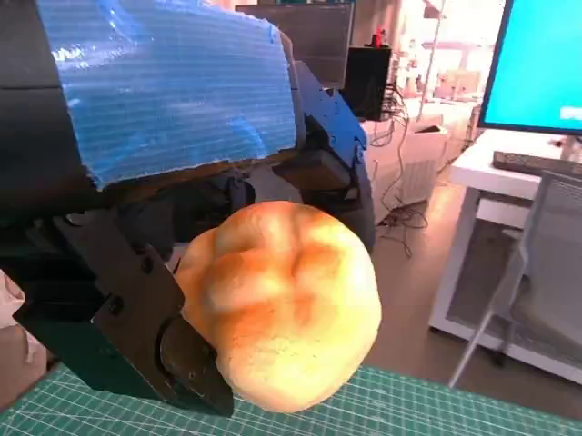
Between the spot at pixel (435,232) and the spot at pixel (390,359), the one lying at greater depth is the spot at pixel (435,232).
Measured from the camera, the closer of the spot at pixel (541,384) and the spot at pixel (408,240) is the spot at pixel (541,384).
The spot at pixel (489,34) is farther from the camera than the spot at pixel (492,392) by 2.37 meters.
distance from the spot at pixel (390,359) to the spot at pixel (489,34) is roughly 3.70 meters
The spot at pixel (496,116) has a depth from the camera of 1.01 meters.
